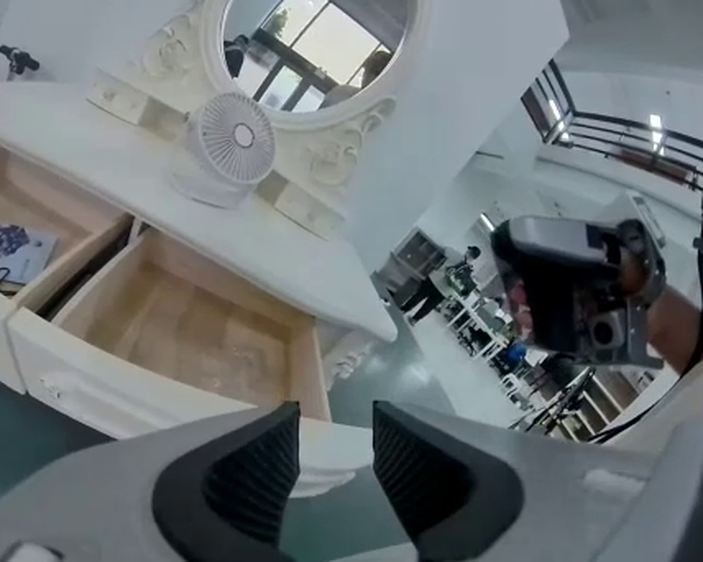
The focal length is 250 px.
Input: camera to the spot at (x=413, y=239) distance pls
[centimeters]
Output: Approximately 393.0 centimeters.
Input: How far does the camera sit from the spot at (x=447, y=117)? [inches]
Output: Maybe 26.8 inches.
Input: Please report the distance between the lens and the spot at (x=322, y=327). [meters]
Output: Its depth is about 0.468 meters.
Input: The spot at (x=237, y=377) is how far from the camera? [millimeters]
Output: The depth is 328 millimeters.
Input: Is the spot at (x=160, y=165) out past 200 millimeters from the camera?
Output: yes
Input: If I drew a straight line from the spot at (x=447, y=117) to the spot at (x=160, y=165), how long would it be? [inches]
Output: Somewhere around 31.1 inches.
